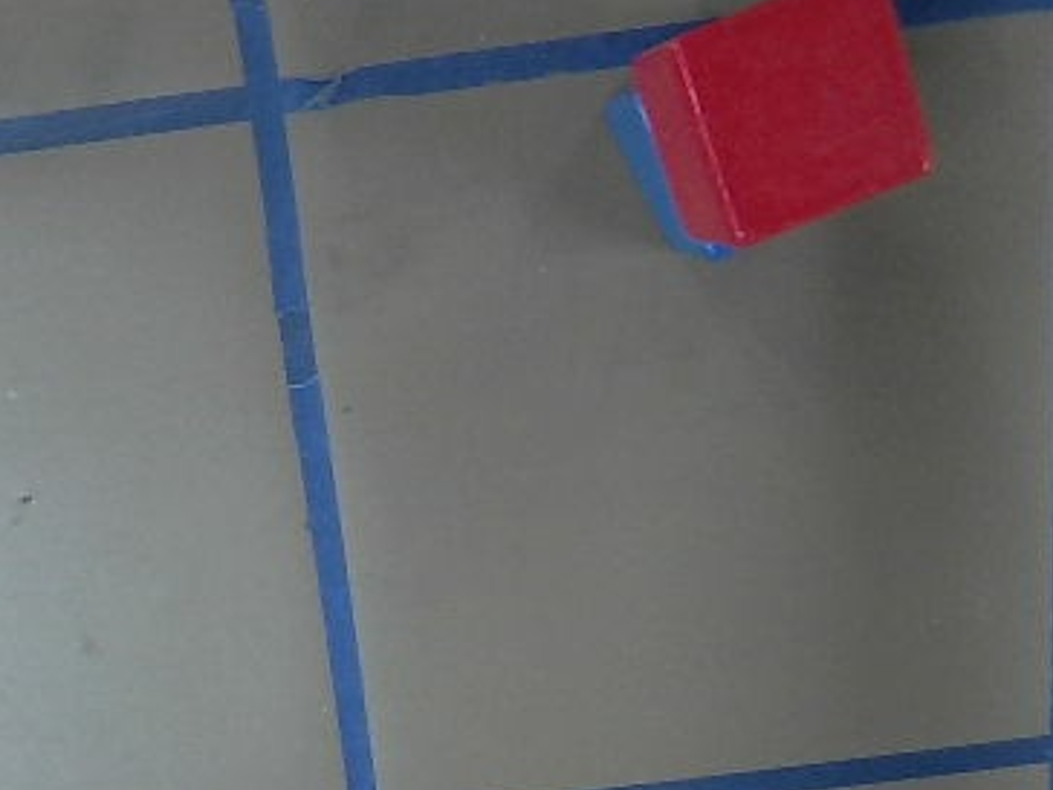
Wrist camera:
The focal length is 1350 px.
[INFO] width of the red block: 6.1 cm.
